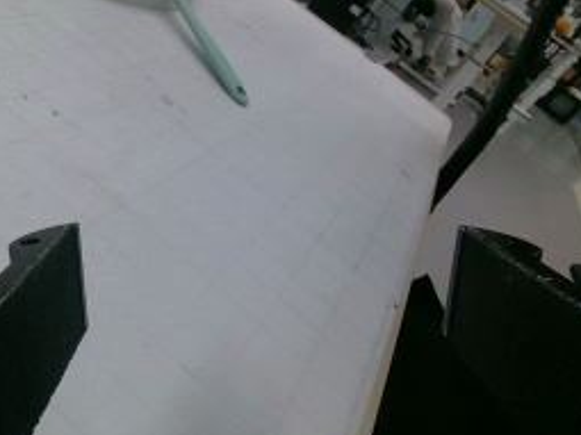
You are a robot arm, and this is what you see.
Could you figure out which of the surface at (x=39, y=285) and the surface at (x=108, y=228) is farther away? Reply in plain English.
The surface at (x=108, y=228), by depth.
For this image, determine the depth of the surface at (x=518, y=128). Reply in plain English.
Estimated at 4.099 meters.
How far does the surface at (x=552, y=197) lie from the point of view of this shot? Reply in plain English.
Somewhere near 3.150 meters.
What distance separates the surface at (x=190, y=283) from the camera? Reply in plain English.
Roughly 0.187 meters from the viewpoint.
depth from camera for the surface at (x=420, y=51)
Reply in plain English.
3.234 meters from the camera.
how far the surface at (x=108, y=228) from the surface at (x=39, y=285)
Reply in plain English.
About 0.113 meters apart.
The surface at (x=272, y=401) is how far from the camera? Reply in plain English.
It's about 0.170 meters away.
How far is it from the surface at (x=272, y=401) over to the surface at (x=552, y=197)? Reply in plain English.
They're about 3.352 meters apart.
